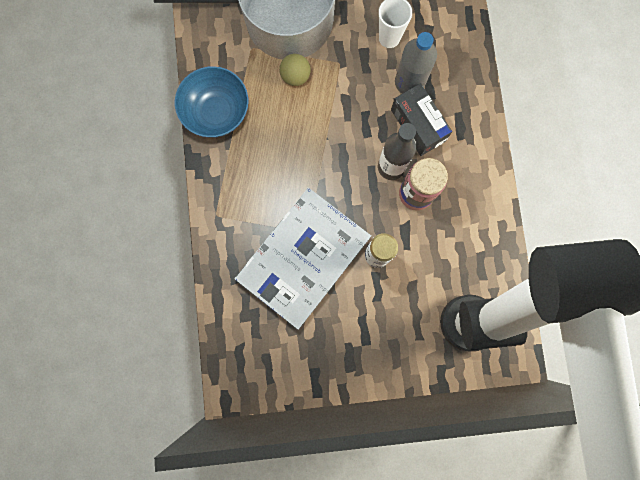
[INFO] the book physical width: 6 in
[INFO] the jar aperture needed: 3 in
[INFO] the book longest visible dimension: 9 in
